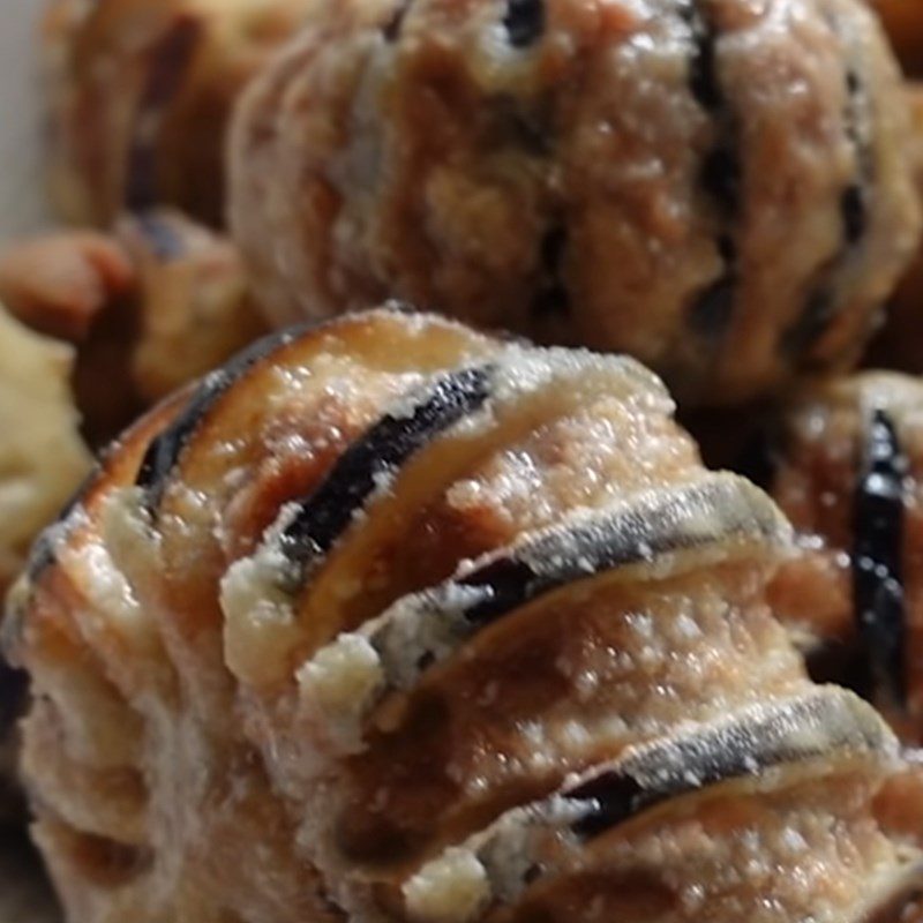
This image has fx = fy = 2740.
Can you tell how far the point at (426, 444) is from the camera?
approx. 18.5 centimeters
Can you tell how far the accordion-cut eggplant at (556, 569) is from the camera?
approx. 18.0 centimeters
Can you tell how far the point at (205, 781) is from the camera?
approx. 19.3 centimeters
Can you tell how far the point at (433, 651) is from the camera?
approx. 17.8 centimeters
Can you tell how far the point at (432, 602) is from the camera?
approx. 17.9 centimeters
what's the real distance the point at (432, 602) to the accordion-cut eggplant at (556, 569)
approx. 0.9 centimeters
